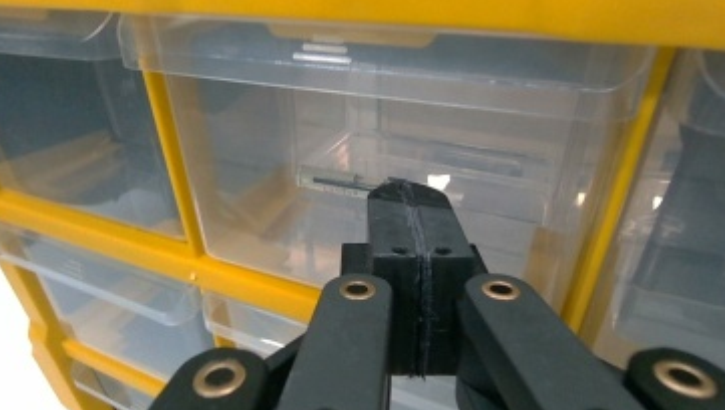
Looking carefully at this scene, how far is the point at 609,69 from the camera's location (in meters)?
0.074

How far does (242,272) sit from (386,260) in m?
0.085

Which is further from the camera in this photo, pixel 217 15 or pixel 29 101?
pixel 29 101

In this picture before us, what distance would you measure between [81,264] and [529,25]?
0.190m

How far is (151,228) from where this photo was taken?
167 millimetres

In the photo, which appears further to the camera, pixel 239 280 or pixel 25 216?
pixel 25 216

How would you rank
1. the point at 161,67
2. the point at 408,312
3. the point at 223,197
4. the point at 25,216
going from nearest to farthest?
the point at 408,312 → the point at 161,67 → the point at 223,197 → the point at 25,216

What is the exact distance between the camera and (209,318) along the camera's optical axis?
0.530 ft

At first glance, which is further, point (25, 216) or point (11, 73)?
point (25, 216)

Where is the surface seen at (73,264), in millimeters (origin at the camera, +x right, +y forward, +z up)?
(-121, 183, -25)

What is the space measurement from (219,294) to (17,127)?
0.362 ft

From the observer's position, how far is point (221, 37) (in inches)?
3.98

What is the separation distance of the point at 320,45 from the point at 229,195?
6.9 centimetres

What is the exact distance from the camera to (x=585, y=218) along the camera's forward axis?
95mm

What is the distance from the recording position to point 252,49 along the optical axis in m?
0.099

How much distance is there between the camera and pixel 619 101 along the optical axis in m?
0.077

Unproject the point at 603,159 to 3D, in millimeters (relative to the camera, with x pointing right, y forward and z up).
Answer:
(49, 87, 9)

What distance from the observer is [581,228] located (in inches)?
3.82

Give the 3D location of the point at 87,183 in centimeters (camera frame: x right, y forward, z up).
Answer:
(-10.9, 17.3, 0.8)

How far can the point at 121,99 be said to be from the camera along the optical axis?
141mm

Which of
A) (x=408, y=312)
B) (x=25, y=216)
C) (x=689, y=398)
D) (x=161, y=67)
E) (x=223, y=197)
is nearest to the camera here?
(x=689, y=398)

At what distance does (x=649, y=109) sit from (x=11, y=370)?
0.485 meters
